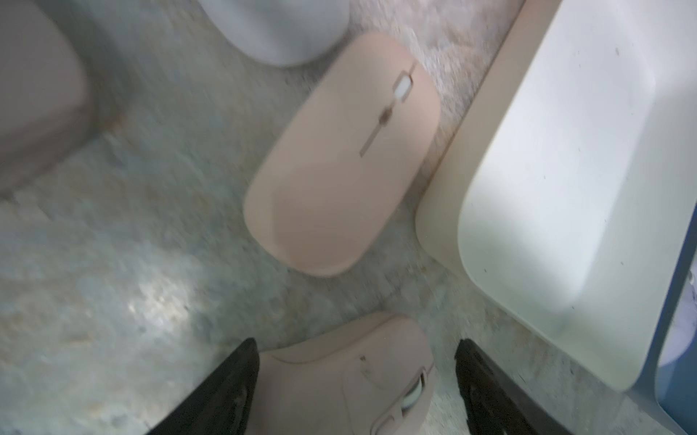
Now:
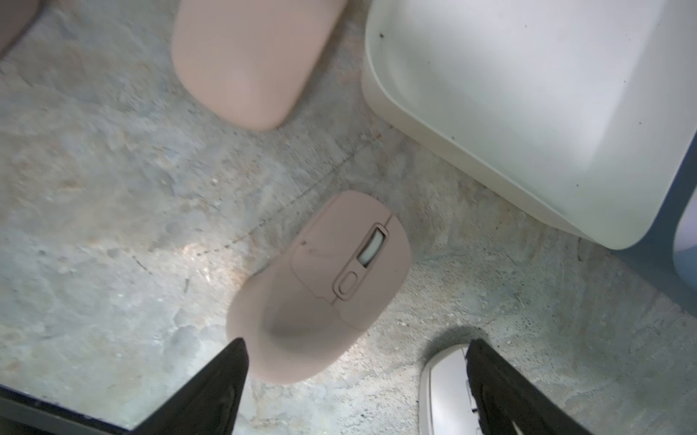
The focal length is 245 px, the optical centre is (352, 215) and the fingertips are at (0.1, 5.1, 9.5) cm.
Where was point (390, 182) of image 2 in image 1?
[429, 313]
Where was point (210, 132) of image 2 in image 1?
[262, 270]
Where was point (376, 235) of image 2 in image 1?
[419, 383]
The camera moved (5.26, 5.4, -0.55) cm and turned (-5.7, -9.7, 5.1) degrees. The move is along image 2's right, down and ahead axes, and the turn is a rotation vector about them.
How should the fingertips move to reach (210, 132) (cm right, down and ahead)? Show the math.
In image 1: (262, 270)
Lens distortion: small
With the camera's turn undone = (262, 270) rotated by (5.7, 9.7, -5.1) degrees = (312, 249)
Parallax in y = 249 - 132 = 117 px
Pixels from centre = 249 - 215 = 34 px
Depth = (focal length * move down - pixels from centre * move ahead) / parallax = (245 * 5.4 - 34 * (-0.55)) / 117 = (1323 - (-18.7)) / 117 = 1341.7 / 117 = 11.5 cm
Right of the camera: about -6.7 cm
Down from the camera: about -3.6 cm
Offset = (right, down, depth) - fingertips = (-6.7, -3.6, 11.5) - (0.1, 5.1, 9.5) = (-6.8, -8.7, 2.0) cm
Between the fingers? no
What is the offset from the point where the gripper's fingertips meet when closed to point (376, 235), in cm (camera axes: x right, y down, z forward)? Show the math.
In image 1: (419, 383)
Lens distortion: small
With the camera's turn undone = (419, 383) rotated by (5.7, 9.7, -5.1) degrees = (475, 351)
Parallax in y = 351 - 235 = 116 px
Pixels from centre = 351 - 215 = 136 px
Depth = (focal length * move down - pixels from centre * move ahead) / parallax = (245 * 5.4 - 136 * (-0.55)) / 116 = (1323 - (-74.8)) / 116 = 1397.8 / 116 = 12.0 cm
Right of the camera = (x - centre x) * depth / focal length = (376 - 352) * 12.0 / 245 = 1.2 cm
Down from the camera = (y - centre y) * depth / focal length = (235 - 215) * 12.0 / 245 = 1.0 cm
Offset = (right, down, depth) - fingertips = (1.2, 1.0, 12.0) - (0.1, 5.1, 9.5) = (1.1, -4.1, 2.5) cm
Between the fingers? no
